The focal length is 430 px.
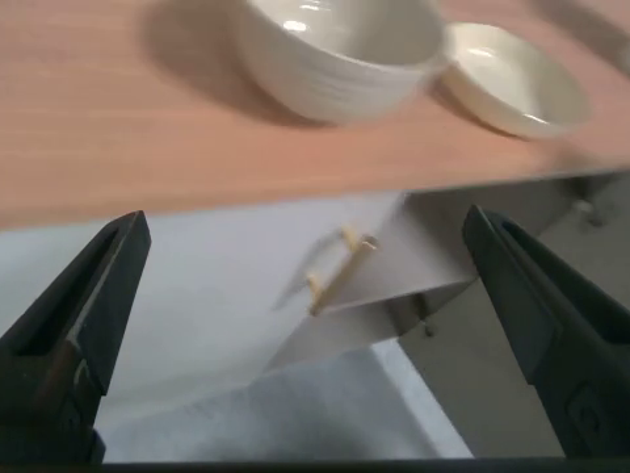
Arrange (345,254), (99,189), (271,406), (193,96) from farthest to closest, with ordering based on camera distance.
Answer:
(271,406) → (345,254) → (193,96) → (99,189)

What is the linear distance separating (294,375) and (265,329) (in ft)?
1.600

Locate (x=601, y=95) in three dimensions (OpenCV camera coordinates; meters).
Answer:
(0.300, -0.148, 0.477)

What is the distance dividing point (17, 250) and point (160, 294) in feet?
0.410

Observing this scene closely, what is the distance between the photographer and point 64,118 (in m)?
0.184

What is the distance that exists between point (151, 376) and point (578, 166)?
0.494 meters

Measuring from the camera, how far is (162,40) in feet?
0.808

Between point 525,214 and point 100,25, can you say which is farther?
point 525,214

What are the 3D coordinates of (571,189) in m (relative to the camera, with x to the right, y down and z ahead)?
(0.359, -0.066, 0.635)

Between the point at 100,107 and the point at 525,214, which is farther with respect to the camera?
the point at 525,214

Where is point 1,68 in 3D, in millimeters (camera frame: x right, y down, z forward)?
(-145, -78, 186)

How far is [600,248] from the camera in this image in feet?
2.034

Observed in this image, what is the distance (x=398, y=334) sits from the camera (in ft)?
3.261

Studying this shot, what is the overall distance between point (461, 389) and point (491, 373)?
0.293 ft

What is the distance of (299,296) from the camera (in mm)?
471

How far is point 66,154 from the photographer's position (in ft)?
0.581

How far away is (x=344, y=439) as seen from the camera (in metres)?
0.945

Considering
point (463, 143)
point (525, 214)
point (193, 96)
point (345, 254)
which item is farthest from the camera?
point (525, 214)

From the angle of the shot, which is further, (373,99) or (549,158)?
(549,158)

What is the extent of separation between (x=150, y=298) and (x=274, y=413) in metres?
0.689

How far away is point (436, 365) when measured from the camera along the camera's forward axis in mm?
913

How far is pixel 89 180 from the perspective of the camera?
0.588ft

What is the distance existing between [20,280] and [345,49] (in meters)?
0.267
